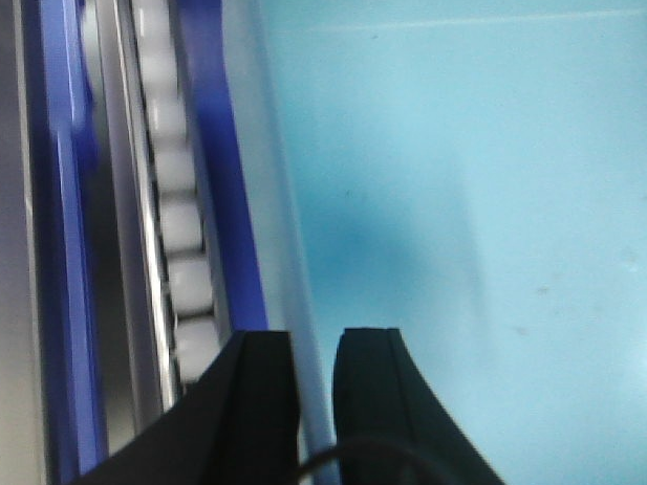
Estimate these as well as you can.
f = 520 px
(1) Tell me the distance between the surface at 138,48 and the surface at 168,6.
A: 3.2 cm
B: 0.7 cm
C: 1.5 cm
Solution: A
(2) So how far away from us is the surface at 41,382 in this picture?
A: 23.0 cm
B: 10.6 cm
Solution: A
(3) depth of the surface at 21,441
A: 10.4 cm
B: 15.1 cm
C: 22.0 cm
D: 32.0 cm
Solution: C
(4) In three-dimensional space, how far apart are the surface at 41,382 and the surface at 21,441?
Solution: 2.4 cm.
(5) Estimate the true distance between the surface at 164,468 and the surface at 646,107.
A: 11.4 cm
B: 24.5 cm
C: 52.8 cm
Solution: B
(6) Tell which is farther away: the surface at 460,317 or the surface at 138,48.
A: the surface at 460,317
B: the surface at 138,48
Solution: B
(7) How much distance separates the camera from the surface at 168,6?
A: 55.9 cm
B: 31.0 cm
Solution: B
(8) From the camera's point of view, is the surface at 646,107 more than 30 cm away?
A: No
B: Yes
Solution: A
